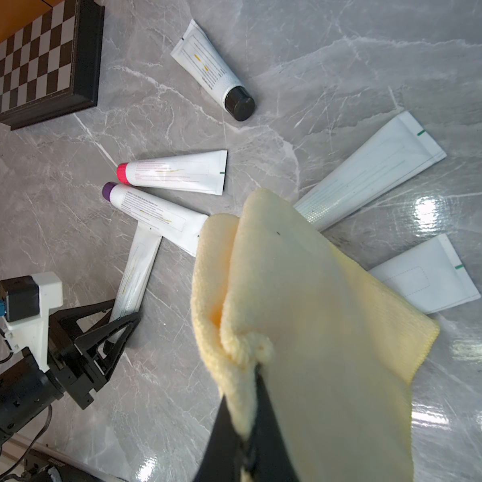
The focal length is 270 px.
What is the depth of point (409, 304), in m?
0.210
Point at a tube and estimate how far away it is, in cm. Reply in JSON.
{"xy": [194, 52], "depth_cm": 32.7}
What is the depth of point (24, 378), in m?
0.291
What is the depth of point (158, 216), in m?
0.344
